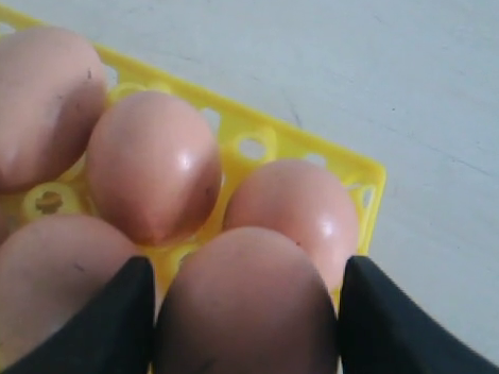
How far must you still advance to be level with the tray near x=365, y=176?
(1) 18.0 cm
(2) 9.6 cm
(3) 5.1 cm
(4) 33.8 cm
2
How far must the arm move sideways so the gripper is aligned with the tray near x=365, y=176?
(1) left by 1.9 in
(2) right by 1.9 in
2
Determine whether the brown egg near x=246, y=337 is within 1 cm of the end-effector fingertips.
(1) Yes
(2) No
2
